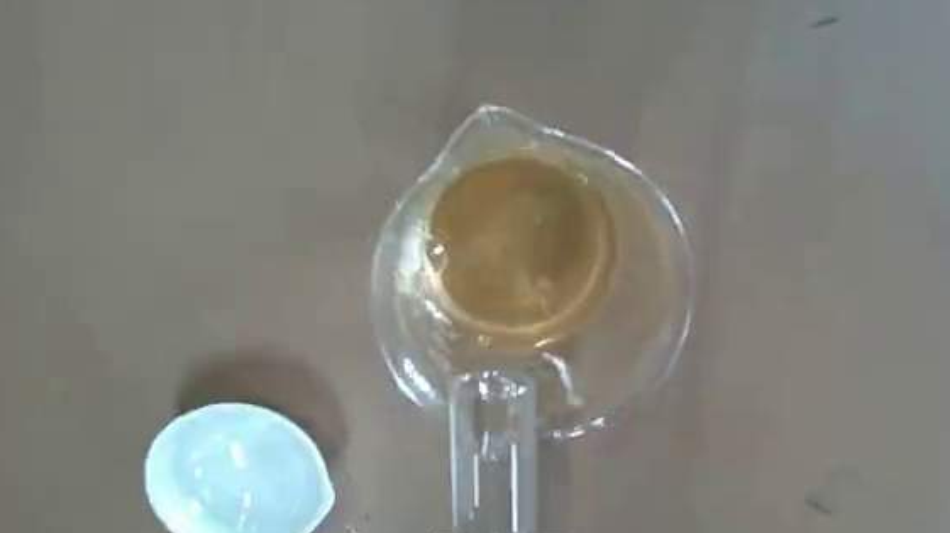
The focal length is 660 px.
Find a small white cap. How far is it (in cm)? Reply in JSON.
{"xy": [237, 479], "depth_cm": 25.1}
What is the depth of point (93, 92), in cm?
21.9
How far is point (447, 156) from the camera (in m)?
0.234
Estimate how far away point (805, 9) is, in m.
0.234
